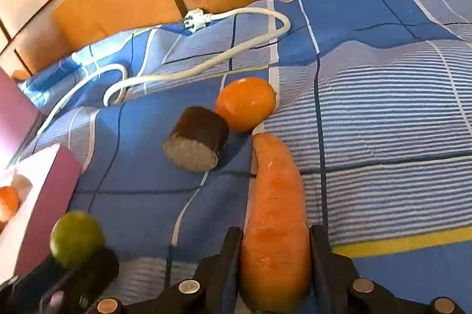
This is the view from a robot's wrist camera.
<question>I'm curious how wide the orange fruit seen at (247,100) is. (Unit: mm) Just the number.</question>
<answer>35</answer>
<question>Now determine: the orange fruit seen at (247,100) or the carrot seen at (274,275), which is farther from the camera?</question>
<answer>orange fruit</answer>
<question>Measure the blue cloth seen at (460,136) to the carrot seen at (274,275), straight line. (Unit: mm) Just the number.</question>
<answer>129</answer>
